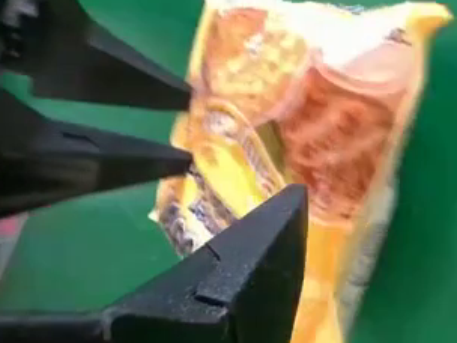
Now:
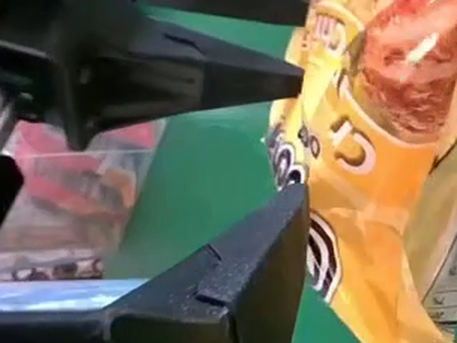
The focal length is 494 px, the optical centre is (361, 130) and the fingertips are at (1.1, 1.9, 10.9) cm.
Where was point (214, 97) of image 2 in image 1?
[107, 181]
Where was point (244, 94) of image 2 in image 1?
[136, 176]
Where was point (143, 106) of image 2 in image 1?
[38, 194]
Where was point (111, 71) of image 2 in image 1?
[12, 165]
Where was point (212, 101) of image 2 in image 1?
[105, 185]
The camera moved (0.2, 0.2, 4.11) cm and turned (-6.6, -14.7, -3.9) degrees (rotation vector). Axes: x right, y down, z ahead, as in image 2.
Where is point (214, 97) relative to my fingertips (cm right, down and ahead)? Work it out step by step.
Same point in image 1: (107, 181)
Lens distortion: small
Corrected for the turn = (107, 181) rotated by (6.6, 14.7, 3.9) degrees = (251, 110)
Parallax in x = 251 − 214 = 37 px
Pixels from centre = 251 − 361 = -110 px
Depth = (focal length × move right − pixels from centre × move ahead) / parallax = (494 × 0.2 − (-110) × 4.11) / 37 = (98.8 − (-452.1)) / 37 = 550.9 / 37 = 14.9 cm
Right of the camera = (x − centre x) × depth / focal length = (214 − 361) × 14.9 / 494 = -4.4 cm
Down from the camera = (y − centre y) × depth / focal length = (97 − 130) × 14.9 / 494 = -1.0 cm
Offset = (right, down, depth) − fingertips = (-4.4, -1.0, 14.9) − (1.1, 1.9, 10.9) = (-5.5, -2.9, 4.0) cm
Between the fingers? no
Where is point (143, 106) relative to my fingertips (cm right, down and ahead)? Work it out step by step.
Same point in image 1: (38, 194)
Lens distortion: small
Corrected for the turn = (38, 194) rotated by (6.6, 14.7, 3.9) degrees = (196, 117)
Parallax in x = 196 − 143 = 53 px
Pixels from centre = 196 − 361 = -165 px
Depth = (focal length × move right − pixels from centre × move ahead) / parallax = (494 × 0.2 − (-165) × 4.11) / 53 = (98.8 − (-678.15)) / 53 = 776.95 / 53 = 14.7 cm
Right of the camera = (x − centre x) × depth / focal length = (143 − 361) × 14.7 / 494 = -6.5 cm
Down from the camera = (y − centre y) × depth / focal length = (106 − 130) × 14.7 / 494 = -0.7 cm
Offset = (right, down, depth) − fingertips = (-6.5, -0.7, 14.7) − (1.1, 1.9, 10.9) = (-7.6, -2.6, 3.8) cm
Between the fingers? no
